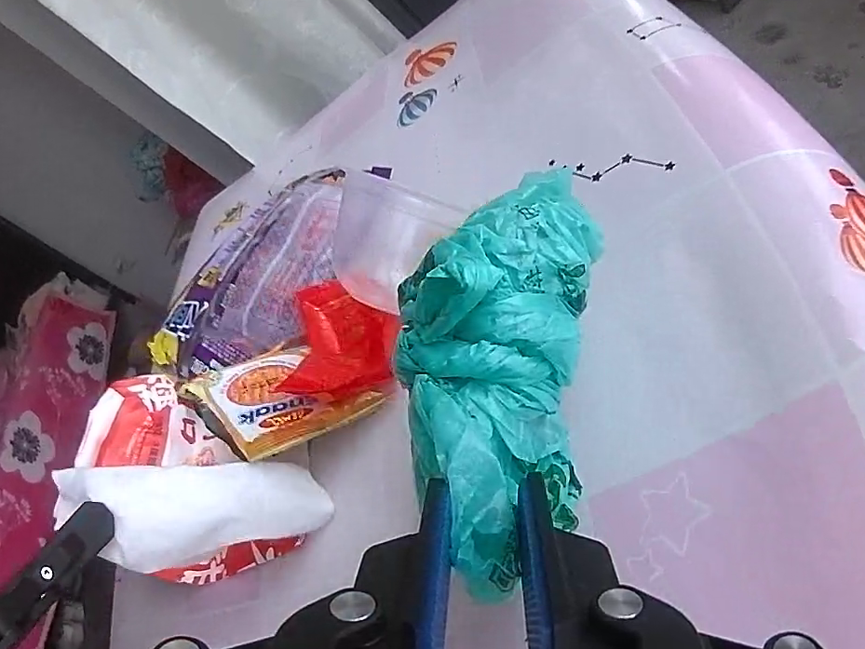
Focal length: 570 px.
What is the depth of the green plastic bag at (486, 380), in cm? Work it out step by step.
Actual size ≈ 3.9 cm
Endpoints: (398, 373), (563, 387)
Apparent size = √((563 − 398)² + (387 − 373)²) = 166 px
Depth = focal length × actual size / apparent size = 570 × 3.9 / 166 = 13.4 cm
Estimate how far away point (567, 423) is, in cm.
20.6
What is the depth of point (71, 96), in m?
1.344
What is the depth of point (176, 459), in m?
0.361
